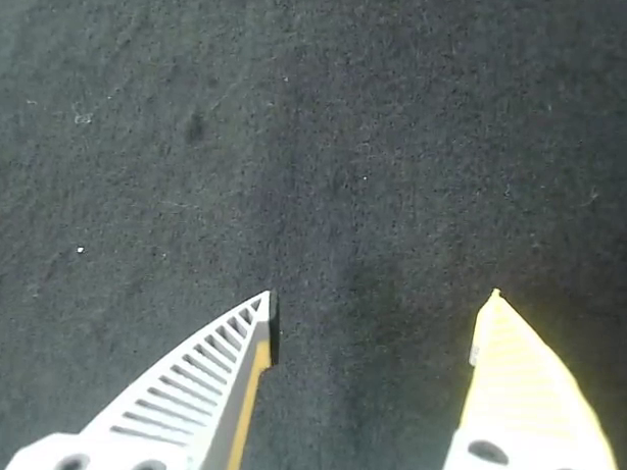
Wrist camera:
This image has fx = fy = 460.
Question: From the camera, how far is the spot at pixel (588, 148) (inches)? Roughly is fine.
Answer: Roughly 6 inches.

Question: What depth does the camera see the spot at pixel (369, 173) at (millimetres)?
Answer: Roughly 158 millimetres.

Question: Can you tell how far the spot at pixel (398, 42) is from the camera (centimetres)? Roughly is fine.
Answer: Roughly 16 centimetres.

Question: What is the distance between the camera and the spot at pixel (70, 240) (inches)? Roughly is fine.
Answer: Roughly 7 inches.

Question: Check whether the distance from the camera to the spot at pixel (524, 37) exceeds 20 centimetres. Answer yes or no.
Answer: No.

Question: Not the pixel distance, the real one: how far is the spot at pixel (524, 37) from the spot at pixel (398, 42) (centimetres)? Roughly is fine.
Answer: Roughly 4 centimetres.

